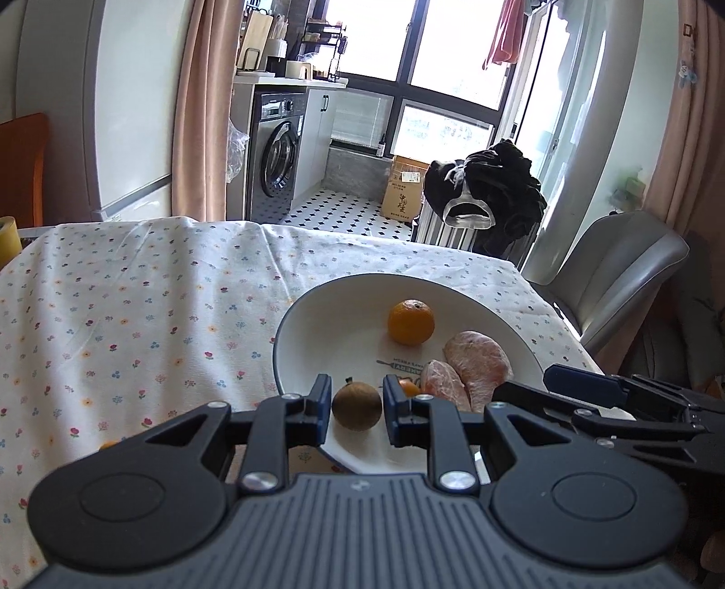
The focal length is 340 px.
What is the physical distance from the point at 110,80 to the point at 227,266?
0.723 m

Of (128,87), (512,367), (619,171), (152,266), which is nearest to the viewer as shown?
(512,367)

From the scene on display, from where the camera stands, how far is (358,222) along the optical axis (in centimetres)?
224.3

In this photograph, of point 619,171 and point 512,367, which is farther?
point 619,171

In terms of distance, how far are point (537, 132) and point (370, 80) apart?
144.4cm

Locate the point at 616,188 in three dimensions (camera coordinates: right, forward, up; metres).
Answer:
(0.948, 0.922, 0.421)

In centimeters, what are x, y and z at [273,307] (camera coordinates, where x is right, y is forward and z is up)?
(-7.6, 29.5, -0.5)

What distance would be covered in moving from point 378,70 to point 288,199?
135.0 centimetres

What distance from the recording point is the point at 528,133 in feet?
5.148

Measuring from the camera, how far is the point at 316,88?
1.811 m

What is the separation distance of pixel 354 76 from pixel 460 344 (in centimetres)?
267.4

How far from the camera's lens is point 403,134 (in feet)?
8.037

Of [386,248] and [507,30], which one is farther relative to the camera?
[507,30]

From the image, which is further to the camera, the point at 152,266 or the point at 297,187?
the point at 297,187

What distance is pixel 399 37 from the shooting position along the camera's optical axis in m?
1.998

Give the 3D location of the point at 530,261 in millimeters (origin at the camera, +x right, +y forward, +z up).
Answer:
(669, 1189, 161)

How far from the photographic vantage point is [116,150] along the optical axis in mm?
655

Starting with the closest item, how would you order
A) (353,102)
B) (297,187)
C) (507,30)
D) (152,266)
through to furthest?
(152,266), (507,30), (297,187), (353,102)

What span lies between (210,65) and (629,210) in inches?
60.32

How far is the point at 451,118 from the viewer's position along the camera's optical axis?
2.292m

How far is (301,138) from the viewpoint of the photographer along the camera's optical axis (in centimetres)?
187.2

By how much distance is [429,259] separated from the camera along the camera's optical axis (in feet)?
1.427

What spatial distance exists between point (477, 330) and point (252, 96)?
143.1 cm
